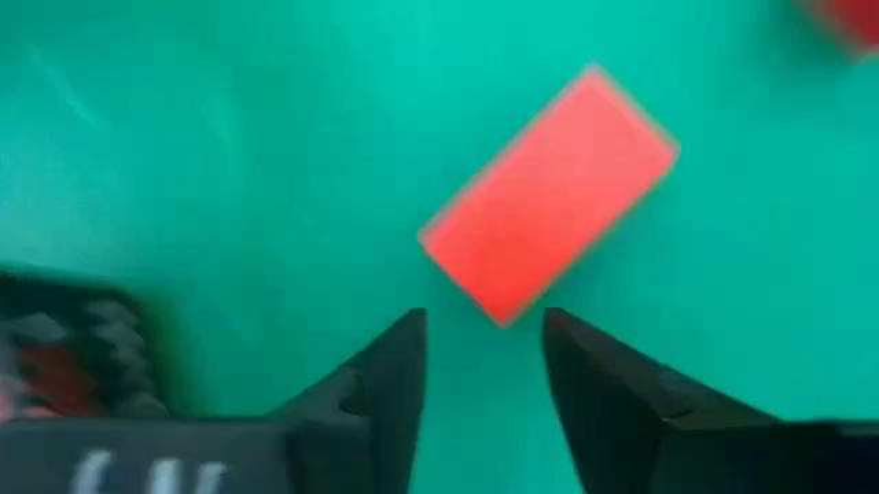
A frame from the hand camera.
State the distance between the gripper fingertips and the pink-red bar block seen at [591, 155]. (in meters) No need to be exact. Around 0.05 meters to the pink-red bar block seen at [591, 155].
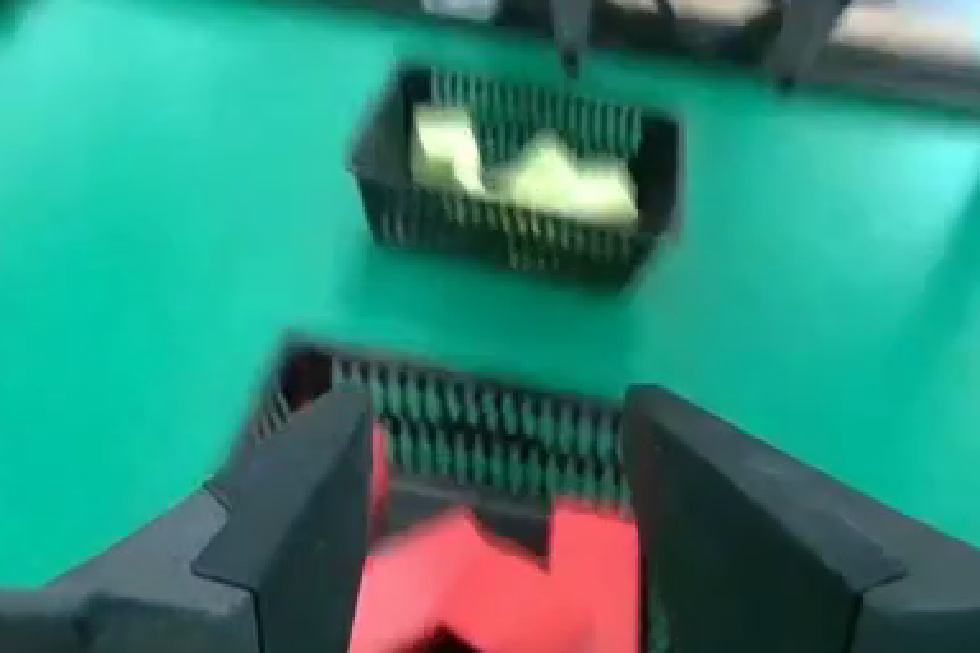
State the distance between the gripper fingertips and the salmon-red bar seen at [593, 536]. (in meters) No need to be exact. Around 0.21 meters to the salmon-red bar seen at [593, 536].
